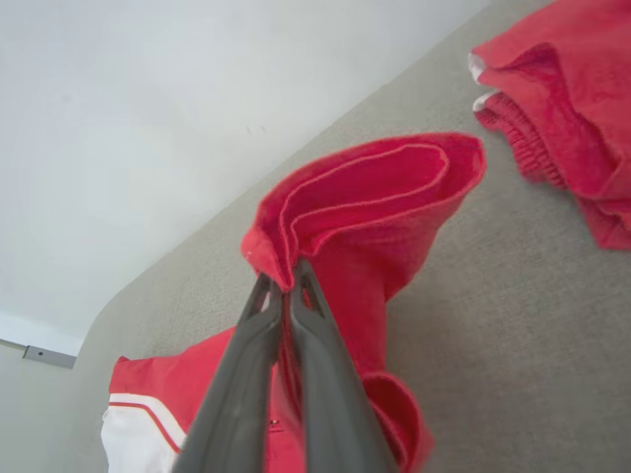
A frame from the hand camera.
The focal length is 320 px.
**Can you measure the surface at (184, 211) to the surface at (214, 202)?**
69 mm

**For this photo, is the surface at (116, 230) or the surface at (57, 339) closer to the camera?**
the surface at (116, 230)

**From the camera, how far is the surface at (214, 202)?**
615 mm

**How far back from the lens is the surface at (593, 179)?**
138 mm

